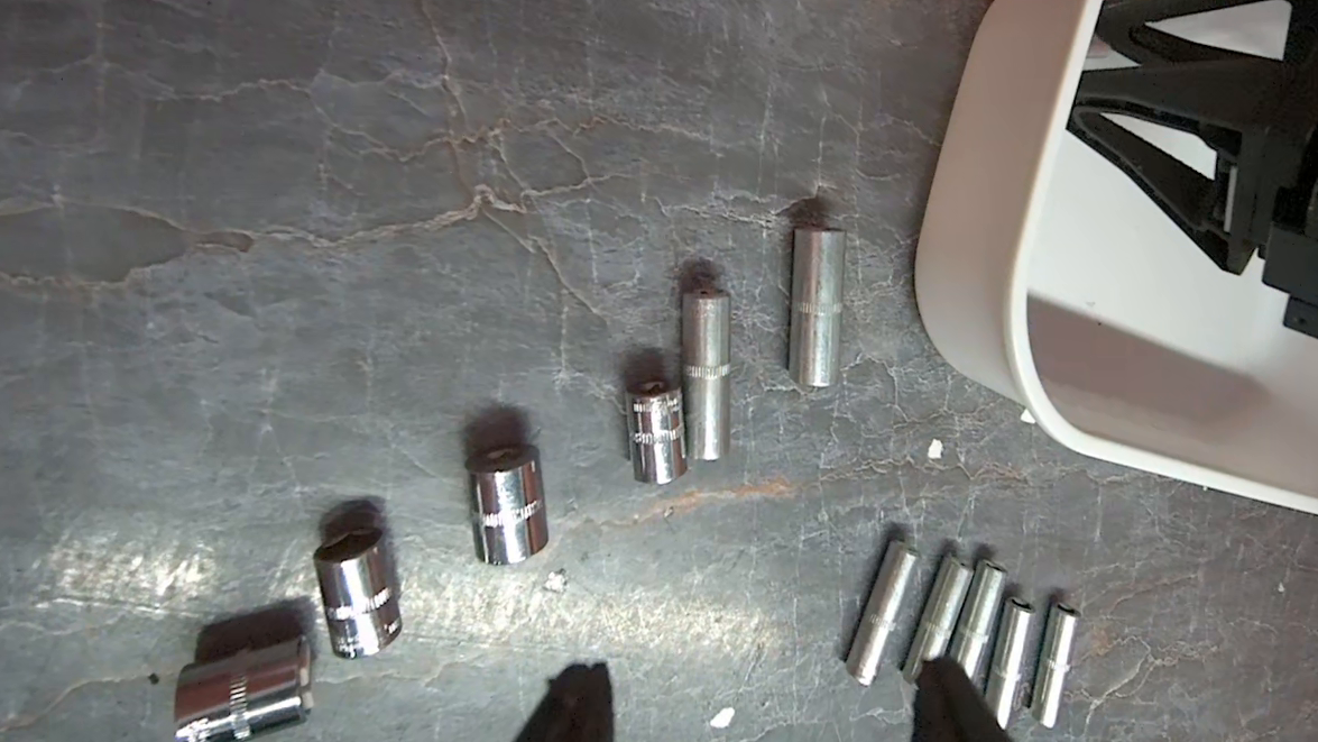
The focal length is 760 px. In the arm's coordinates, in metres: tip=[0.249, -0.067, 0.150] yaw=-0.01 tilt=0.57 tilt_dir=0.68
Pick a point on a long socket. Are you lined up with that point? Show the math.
Long socket: pixel (897, 567)
Spot straight below the gripper: (545, 403)
Gap right in the picture ≈ 0.122 m
Gap up in the picture ≈ -0.071 m
Picture right, in the arm's axes = (cos(yaw), sin(yaw)) = (cos(-0.01), sin(-0.01)) = (1.000, -0.010)
Picture up, in the arm's axes = (-sin(yaw), cos(yaw)) = (0.010, 1.000)
Move = gap right · picture right + gap up · picture up = 0.122 · (1.000, -0.010) + (-0.071) · (0.010, 1.000) = (0.121, -0.072) m
Goal = tip + move = (0.249, -0.067) + (0.121, -0.072) = (0.370, -0.139) m
Distance to move = √(0.121² + (-0.072)²) = 0.141 m
Lined up (within 0.02 m)? 0.141 ≥ 0.02, so no
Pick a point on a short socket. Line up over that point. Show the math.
Short socket: pixel (509, 468)
Spot straight below the gripper: (545, 403)
Gap right in the picture ≈ -0.013 m
Gap up in the picture ≈ -0.010 m
Picture right, in the arm's axes = (cos(yaw), sin(yaw)) = (cos(-0.01), sin(-0.01)) = (1.000, -0.010)
Picture up, in the arm's axes = (-sin(yaw), cos(yaw)) = (0.010, 1.000)
Move = gap right · picture right + gap up · picture up = -0.013 · (1.000, -0.010) + (-0.010) · (0.010, 1.000) = (-0.013, -0.010) m
Goal = tip + move = (0.249, -0.067) + (-0.013, -0.010) = (0.236, -0.077) m
Distance to move = √((-0.013)² + (-0.010)²) = 0.016 m
Lined up before moving (within 0.02 m)? 0.016 < 0.02, so yes
